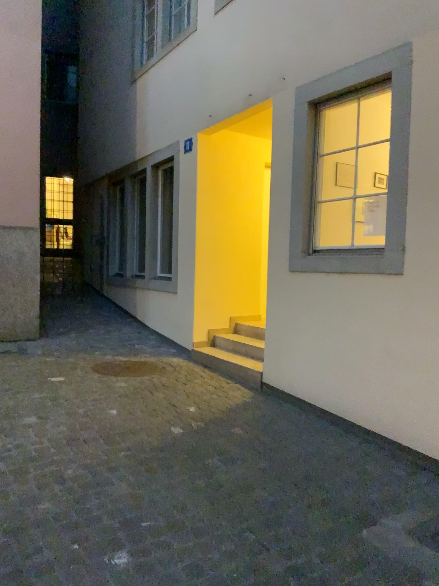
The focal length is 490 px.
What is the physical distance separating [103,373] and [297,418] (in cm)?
191

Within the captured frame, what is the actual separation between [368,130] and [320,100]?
3.59 feet

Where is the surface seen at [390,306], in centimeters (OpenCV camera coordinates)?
(119, 14, 336)

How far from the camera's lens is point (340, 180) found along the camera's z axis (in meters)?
4.57

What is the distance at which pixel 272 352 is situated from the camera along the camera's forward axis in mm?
4441

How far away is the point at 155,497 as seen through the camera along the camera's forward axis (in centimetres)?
253

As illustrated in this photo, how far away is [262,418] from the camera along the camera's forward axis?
3.73m

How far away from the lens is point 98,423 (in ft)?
11.1

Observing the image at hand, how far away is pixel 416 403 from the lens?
3207 mm

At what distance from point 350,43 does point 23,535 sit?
12.3ft

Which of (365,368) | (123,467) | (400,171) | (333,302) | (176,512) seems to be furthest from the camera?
(333,302)

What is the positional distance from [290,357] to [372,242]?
3.97 feet

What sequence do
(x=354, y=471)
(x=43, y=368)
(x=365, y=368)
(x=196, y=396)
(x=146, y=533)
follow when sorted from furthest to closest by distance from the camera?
(x=43, y=368) → (x=196, y=396) → (x=365, y=368) → (x=354, y=471) → (x=146, y=533)

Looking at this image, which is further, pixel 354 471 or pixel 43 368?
pixel 43 368

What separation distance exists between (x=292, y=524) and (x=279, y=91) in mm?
3444

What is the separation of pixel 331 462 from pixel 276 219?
203 centimetres

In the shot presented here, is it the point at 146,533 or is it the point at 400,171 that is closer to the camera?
the point at 146,533

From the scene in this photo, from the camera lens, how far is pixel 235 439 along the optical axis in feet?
10.9

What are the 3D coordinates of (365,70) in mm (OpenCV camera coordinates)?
(1065, -1558, 3520)

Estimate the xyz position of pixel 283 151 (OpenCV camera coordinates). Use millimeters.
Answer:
(556, -1159, 4168)

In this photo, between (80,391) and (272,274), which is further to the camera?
(272,274)

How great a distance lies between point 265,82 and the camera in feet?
14.7

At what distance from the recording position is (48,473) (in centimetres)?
266
